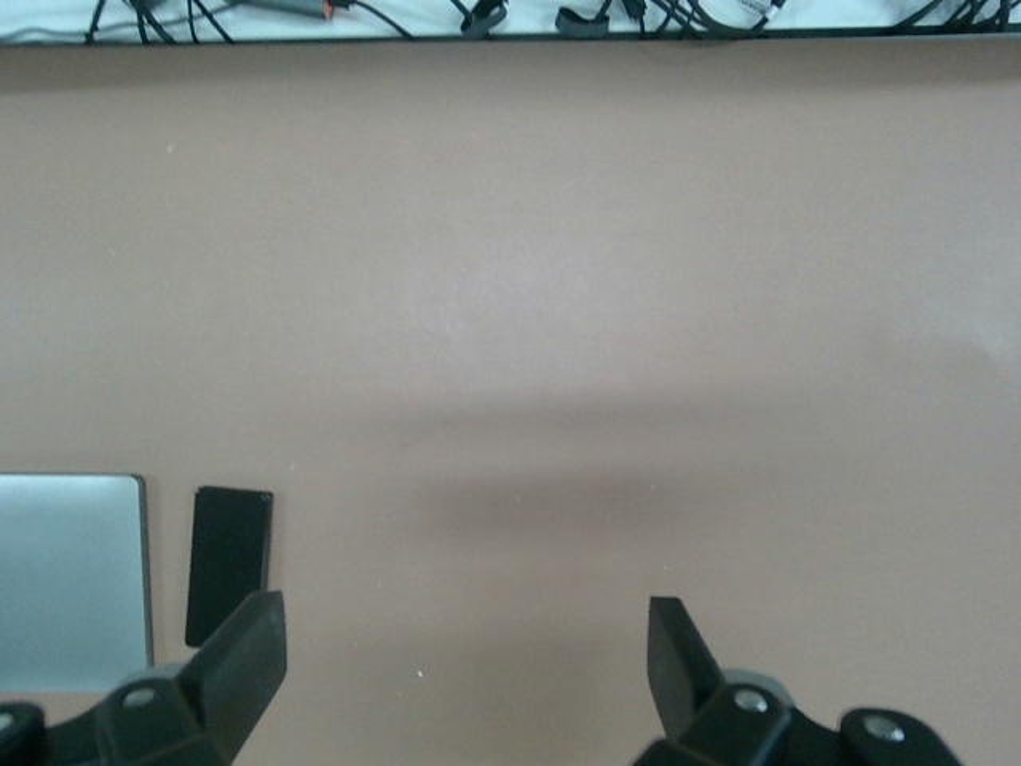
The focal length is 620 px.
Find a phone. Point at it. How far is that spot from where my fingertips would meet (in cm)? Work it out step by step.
Where the fingertips would meet: at (473, 610), depth ≈ 16.4 cm
Phone: at (232, 519), depth ≈ 57.9 cm
Forward = object depth - fingertip depth = 57.9 - 16.4 = 41.5 cm
Right of the fingertips ≈ -25.6 cm
Down from the fingertips ≈ 6.7 cm
Straight-line distance = √(forward² + right² + down²) = √(41.5² + (-25.6)² + 6.7²) = 49.2 cm
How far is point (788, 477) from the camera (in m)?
0.579
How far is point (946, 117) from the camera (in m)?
0.552
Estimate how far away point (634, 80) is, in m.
0.552
